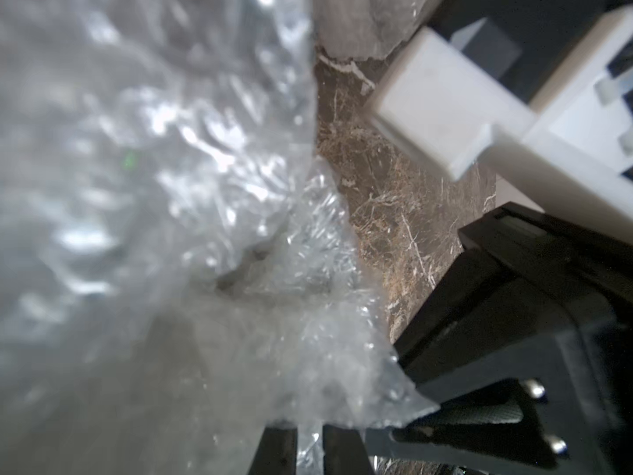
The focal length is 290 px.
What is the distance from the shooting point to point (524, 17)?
0.200 ft

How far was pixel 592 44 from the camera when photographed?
2.46 inches

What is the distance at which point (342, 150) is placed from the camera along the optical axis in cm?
19.6

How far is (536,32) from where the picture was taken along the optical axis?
2.47 inches

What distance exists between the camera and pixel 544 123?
6.7cm

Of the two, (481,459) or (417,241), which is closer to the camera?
(481,459)

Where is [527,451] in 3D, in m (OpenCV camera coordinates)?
(0.070, 0.067, 0.102)

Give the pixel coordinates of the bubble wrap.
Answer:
[119,198]

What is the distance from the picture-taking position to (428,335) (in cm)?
11.0

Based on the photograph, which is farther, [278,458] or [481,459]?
[481,459]

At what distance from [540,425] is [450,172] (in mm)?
80

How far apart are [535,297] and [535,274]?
0.011 metres

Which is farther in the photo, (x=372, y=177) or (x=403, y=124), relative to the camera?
(x=372, y=177)

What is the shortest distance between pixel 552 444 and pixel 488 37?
110 millimetres

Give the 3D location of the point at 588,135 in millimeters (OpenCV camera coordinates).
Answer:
(66, -23, 73)

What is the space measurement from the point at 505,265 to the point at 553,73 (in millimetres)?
59

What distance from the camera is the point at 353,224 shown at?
21.0cm

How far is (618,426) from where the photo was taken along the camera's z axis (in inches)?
3.18
